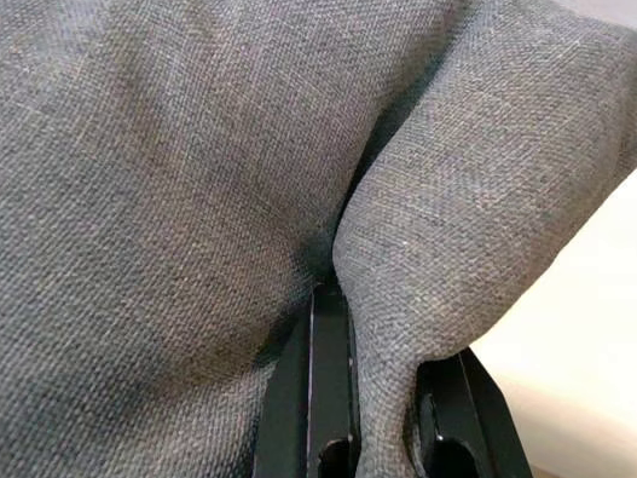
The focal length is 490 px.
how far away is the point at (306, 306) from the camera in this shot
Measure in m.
0.087 meters, roughly.
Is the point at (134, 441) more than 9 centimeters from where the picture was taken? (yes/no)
No.
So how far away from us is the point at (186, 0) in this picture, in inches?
The camera is 3.6 inches from the point at (186, 0).
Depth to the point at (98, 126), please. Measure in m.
Around 0.073 meters.
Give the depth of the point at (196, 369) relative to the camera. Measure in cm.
Maybe 7.7 centimeters.
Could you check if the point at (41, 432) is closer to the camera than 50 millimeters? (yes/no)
No.
